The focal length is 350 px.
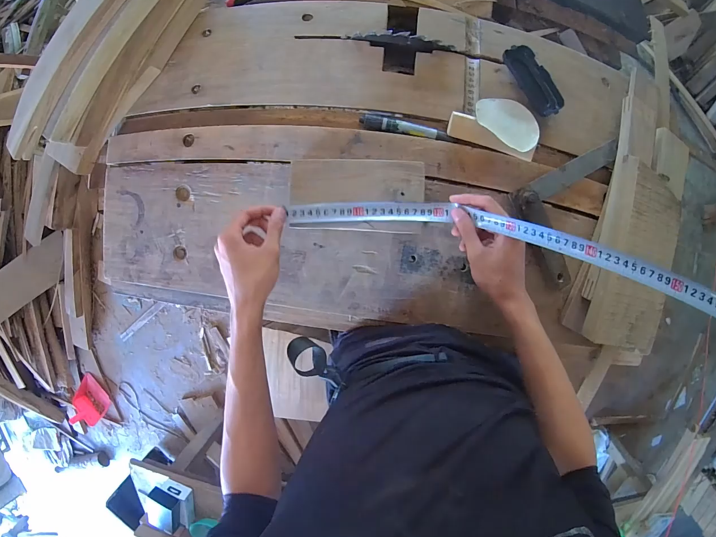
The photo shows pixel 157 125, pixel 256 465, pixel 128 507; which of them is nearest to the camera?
pixel 256 465

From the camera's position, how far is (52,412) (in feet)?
4.986

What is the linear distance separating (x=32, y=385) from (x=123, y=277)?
1936mm

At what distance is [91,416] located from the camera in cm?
152.6

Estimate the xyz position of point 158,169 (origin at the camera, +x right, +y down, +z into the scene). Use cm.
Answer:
(-31.6, -16.7, 48.2)

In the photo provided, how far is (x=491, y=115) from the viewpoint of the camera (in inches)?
16.22

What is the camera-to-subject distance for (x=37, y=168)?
3.648ft

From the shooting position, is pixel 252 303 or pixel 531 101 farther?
pixel 531 101

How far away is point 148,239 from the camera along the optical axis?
49.8 cm

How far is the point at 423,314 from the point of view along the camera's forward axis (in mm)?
488

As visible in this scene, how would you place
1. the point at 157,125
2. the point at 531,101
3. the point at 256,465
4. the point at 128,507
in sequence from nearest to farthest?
the point at 256,465 → the point at 531,101 → the point at 157,125 → the point at 128,507

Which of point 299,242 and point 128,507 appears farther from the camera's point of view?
point 128,507

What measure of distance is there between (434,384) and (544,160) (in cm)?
36.9

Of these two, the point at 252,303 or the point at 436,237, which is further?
the point at 436,237

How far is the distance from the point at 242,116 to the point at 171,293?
12.19 inches

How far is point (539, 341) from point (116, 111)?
0.703 meters

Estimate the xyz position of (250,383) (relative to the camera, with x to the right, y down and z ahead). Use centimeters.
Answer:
(-12.2, 13.0, 37.0)

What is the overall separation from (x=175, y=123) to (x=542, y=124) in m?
0.559

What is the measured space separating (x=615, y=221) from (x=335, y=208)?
39.5cm

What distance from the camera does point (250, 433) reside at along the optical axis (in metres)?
0.360

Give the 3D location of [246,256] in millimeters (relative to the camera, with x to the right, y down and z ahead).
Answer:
(-126, -15, 383)

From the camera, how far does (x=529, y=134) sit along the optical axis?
41.0 centimetres

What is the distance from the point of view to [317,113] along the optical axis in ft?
1.540
